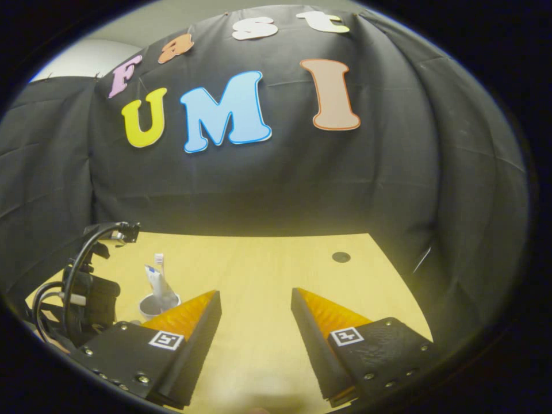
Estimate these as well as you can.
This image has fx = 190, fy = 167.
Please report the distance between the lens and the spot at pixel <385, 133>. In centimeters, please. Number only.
46.6
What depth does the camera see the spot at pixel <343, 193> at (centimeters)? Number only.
57.3
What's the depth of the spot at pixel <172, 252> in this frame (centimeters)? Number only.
55.2
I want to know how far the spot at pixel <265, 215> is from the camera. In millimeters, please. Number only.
649
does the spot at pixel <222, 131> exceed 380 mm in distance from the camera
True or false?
True
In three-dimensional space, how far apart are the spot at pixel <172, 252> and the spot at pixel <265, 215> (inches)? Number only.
14.3
